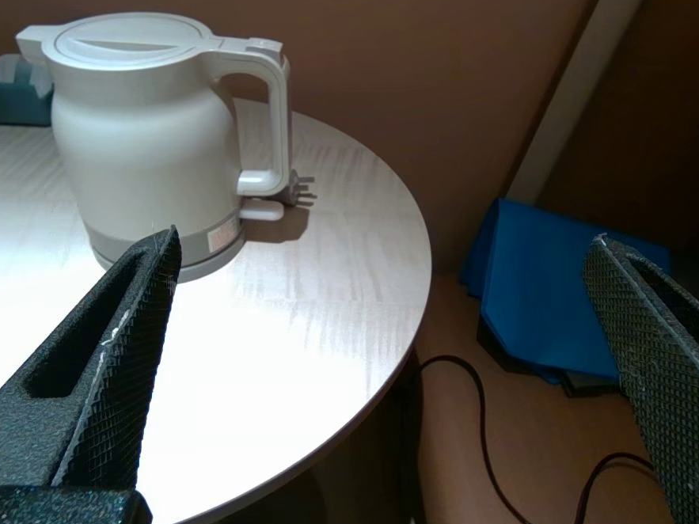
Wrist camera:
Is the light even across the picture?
No, bright on the table and dim elsewhere
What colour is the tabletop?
White or very pale
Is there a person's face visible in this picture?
No, there is no face visible.
Find the distance between the white kettle at 150,132 and the point at 417,74.
457 millimetres
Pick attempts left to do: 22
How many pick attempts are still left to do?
There are 22 pick attempts left to do.
